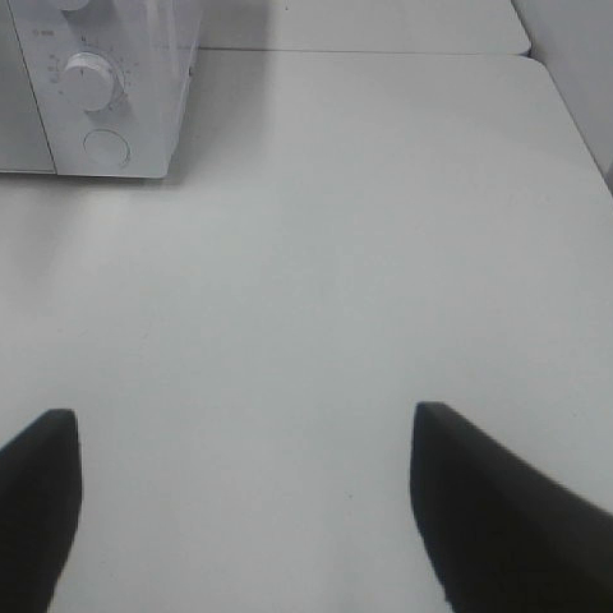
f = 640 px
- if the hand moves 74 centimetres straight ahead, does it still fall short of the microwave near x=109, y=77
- No.
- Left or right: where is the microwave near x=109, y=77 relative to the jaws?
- Left.
